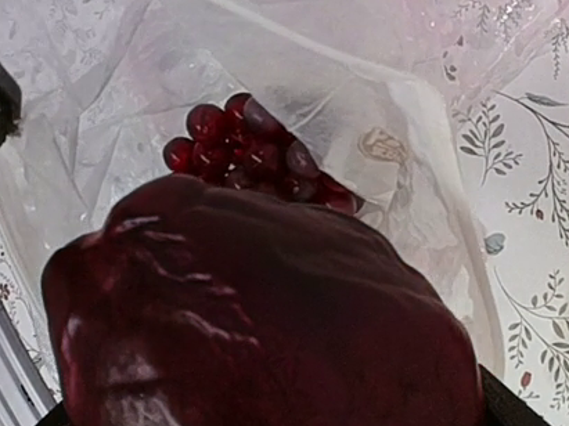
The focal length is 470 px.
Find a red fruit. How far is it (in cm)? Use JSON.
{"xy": [206, 123], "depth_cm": 22.4}
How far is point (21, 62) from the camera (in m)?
0.090
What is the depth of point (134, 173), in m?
0.333
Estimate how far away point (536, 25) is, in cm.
28.1
